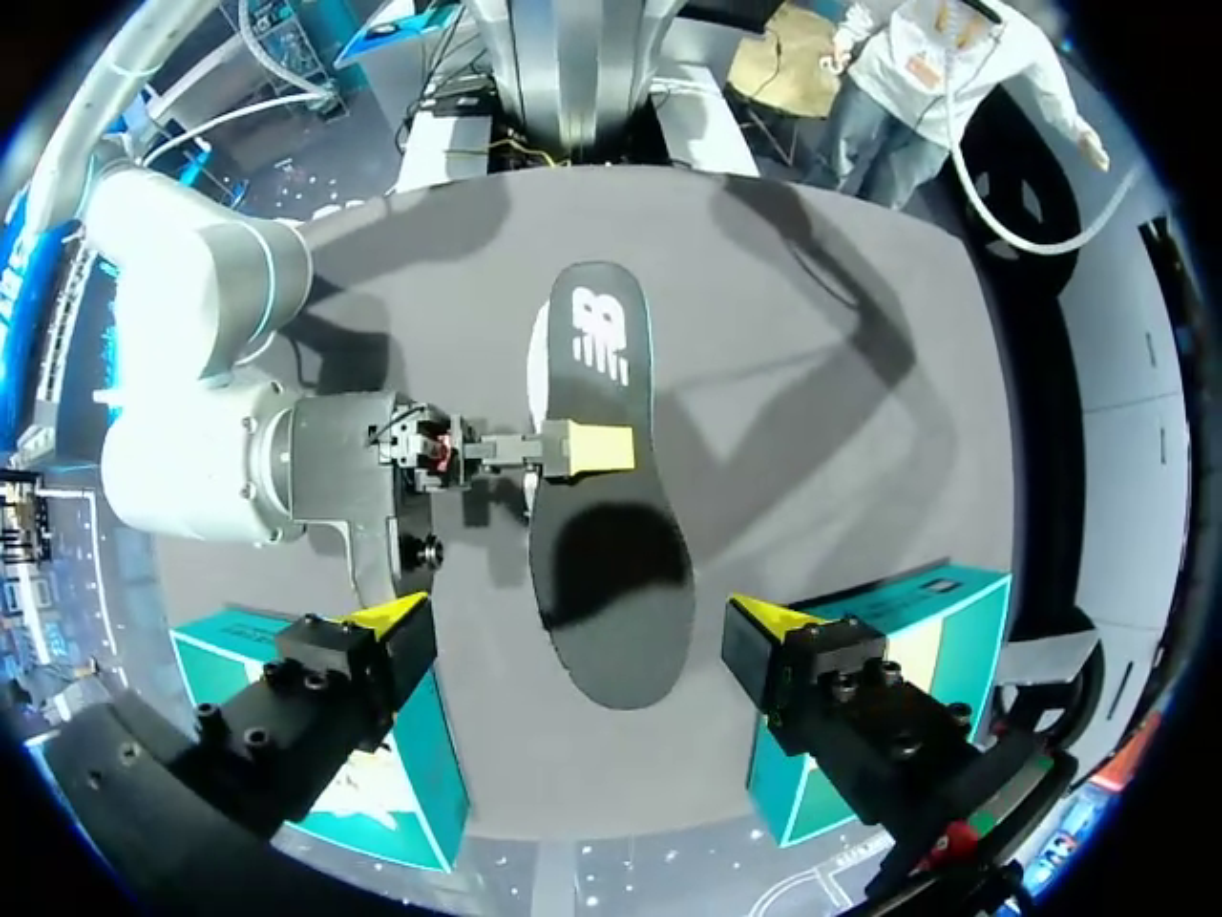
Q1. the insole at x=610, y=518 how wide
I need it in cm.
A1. about 6.8 cm

